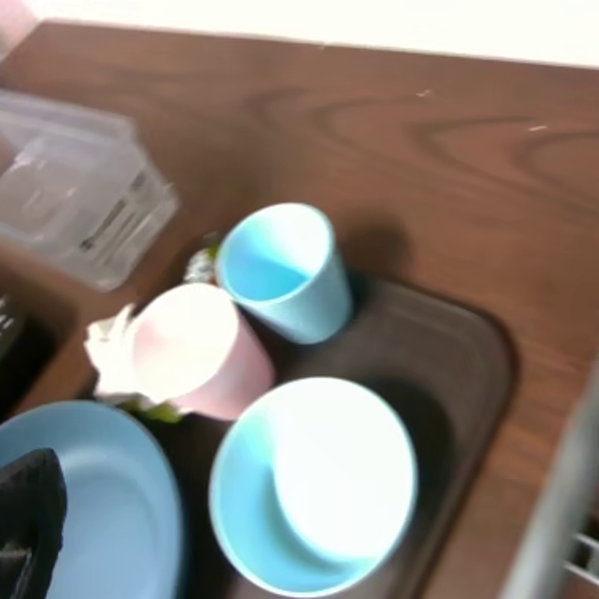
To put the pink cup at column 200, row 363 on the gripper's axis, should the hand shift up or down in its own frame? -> down
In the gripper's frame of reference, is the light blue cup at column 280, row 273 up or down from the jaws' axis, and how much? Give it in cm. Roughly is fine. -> down by 8 cm
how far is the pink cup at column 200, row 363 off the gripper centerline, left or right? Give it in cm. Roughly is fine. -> left by 9 cm
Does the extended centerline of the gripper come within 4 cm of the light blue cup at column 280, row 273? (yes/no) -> no
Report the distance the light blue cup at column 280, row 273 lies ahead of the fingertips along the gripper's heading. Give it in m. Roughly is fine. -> 0.29 m
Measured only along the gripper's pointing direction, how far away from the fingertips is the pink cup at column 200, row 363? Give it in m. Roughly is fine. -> 0.21 m
